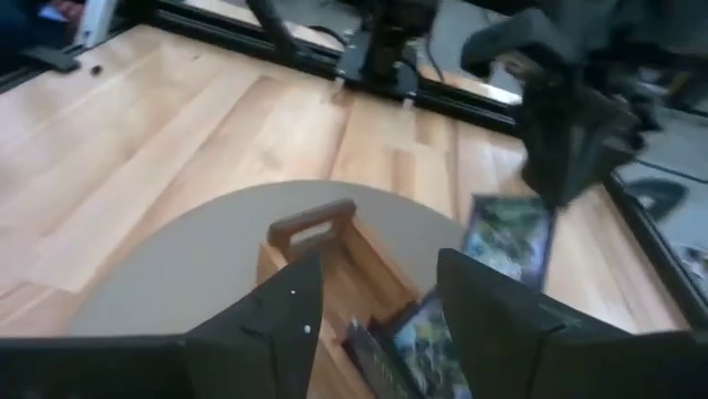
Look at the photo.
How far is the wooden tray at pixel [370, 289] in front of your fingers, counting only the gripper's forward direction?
around 0.139 m
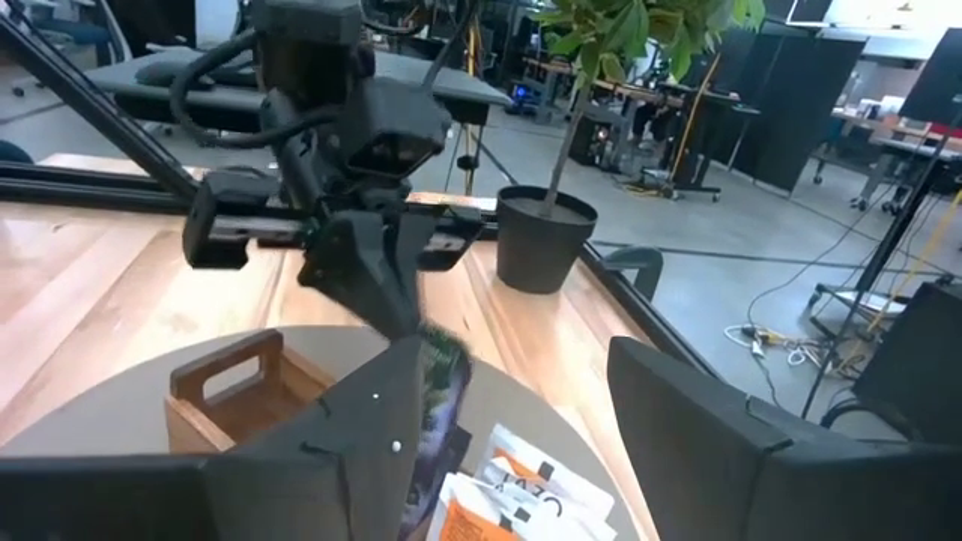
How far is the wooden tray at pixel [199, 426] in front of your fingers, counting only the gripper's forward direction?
around 0.116 m
